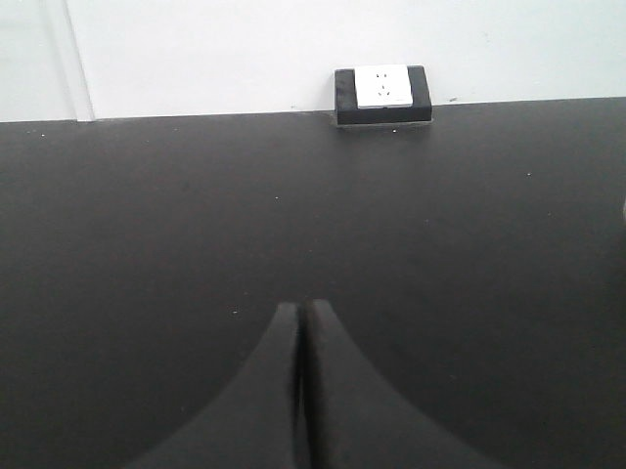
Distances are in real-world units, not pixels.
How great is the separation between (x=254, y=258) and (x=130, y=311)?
0.113 m

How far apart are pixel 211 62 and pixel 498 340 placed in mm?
648

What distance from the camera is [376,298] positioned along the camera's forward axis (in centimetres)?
37.6

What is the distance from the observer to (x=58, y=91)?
830mm

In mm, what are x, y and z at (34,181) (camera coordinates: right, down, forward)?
(-336, -41, 621)

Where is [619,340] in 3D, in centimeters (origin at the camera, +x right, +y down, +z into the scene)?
(21.6, 8.5, 32.6)

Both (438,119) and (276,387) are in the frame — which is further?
(438,119)

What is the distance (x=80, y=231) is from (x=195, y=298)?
0.183 metres

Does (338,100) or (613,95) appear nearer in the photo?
(338,100)

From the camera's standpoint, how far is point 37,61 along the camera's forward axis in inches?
31.74

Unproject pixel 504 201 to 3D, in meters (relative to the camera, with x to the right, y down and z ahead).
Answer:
(0.215, -0.013, 0.510)

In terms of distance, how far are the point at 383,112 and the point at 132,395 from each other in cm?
56.9

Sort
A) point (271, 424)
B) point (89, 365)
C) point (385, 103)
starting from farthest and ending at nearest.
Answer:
point (385, 103) → point (89, 365) → point (271, 424)

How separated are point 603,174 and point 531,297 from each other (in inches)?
10.99

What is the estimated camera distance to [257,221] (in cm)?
49.8

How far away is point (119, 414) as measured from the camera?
0.957ft

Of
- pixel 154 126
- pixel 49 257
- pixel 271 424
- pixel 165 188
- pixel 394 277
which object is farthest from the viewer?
pixel 154 126

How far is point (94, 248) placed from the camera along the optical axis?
0.464 metres

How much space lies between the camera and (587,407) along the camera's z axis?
28.1cm

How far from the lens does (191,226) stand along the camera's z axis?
0.496 m

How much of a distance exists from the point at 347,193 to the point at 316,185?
0.043m

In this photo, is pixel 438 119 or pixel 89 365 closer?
pixel 89 365

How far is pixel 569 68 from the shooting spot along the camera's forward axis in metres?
0.797
